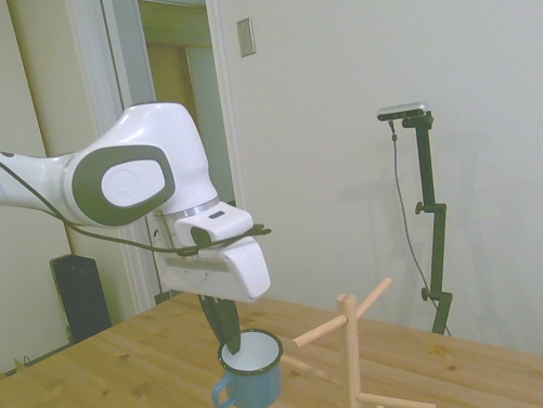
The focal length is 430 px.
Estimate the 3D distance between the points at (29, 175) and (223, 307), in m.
0.29
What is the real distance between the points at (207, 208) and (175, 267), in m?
0.12
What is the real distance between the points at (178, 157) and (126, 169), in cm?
7.0
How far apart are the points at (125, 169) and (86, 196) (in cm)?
4.8
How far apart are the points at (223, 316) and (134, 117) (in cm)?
27.3
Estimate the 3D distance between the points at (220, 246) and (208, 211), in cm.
5.4
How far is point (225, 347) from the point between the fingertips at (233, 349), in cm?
1.3
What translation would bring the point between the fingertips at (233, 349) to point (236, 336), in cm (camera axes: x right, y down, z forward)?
0.5, -2.1, -1.2
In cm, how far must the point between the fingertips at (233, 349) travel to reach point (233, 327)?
4.2
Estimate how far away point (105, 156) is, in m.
0.44
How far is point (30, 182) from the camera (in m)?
0.51
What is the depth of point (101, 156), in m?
0.44
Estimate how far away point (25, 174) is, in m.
0.50
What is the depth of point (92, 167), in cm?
43.5
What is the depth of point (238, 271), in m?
0.49
